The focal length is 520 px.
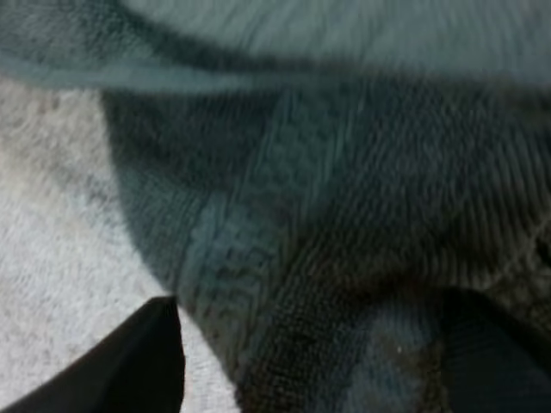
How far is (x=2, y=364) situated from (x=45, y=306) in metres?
0.040

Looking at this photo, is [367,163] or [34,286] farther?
[34,286]

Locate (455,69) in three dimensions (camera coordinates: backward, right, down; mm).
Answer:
(-122, 40, -34)

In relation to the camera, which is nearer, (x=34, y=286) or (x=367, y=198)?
(x=367, y=198)

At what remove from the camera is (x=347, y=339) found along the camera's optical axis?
0.463ft

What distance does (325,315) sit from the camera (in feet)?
0.466

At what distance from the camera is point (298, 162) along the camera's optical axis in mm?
140

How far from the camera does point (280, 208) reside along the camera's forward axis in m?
0.141

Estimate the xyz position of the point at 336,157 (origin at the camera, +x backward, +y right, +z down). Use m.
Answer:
(-0.136, 0.014, -0.015)

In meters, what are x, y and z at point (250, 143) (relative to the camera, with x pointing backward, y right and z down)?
(-0.146, -0.009, -0.020)

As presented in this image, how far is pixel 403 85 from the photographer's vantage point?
5.04 inches

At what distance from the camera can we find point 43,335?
0.724 feet

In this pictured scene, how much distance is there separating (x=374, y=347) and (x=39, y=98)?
0.434 feet

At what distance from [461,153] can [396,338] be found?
0.048 m

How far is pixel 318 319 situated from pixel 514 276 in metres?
0.050

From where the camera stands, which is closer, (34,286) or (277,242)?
(277,242)

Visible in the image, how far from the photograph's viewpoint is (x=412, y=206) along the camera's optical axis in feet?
0.427

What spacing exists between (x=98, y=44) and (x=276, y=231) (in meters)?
0.083

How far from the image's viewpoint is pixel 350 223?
135 mm

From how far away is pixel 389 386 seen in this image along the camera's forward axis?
13.4cm

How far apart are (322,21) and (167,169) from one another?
2.52 inches
